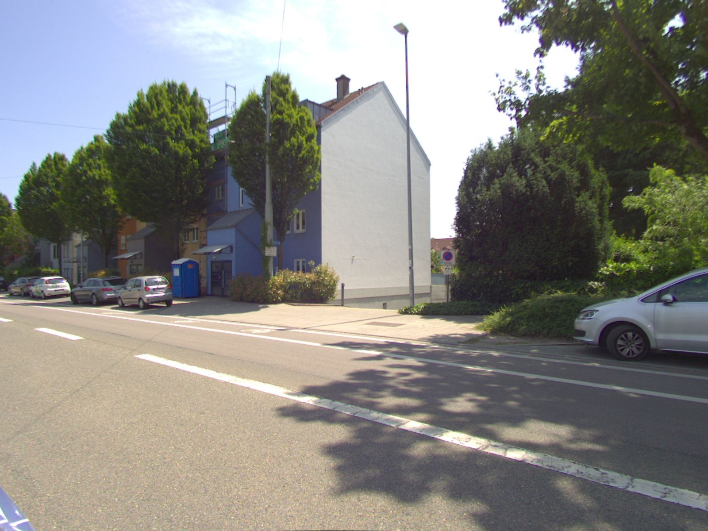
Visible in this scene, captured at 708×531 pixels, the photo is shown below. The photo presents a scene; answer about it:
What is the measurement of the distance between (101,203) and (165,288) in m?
17.3

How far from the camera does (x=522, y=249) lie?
49.3 ft

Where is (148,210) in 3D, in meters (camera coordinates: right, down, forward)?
(-12.34, -3.20, 25.98)

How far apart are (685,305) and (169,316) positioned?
16907 mm

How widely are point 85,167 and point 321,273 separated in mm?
26467

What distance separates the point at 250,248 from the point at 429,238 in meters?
13.6

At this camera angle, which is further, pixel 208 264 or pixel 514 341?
pixel 208 264

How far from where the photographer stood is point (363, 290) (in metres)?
26.4

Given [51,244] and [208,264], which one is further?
[51,244]

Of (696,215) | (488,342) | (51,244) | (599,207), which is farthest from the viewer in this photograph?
(51,244)

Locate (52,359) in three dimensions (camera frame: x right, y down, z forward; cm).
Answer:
(-520, 157, 740)

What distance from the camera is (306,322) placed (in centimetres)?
1459

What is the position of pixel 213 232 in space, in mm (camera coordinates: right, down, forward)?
(-8296, -1907, 25802)

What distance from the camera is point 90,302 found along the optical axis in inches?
940

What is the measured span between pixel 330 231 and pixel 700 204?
15.6 meters

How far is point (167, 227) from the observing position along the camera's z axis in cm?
2787

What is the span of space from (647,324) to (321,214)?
1766 cm

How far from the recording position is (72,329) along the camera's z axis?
11.4 metres

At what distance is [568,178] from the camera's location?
14.5 meters

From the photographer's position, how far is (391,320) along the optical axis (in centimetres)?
1433

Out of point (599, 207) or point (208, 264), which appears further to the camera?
point (208, 264)

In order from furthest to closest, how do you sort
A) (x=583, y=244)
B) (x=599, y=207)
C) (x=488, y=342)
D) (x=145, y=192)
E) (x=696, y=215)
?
(x=145, y=192) → (x=599, y=207) → (x=583, y=244) → (x=696, y=215) → (x=488, y=342)

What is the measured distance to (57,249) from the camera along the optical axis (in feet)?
161
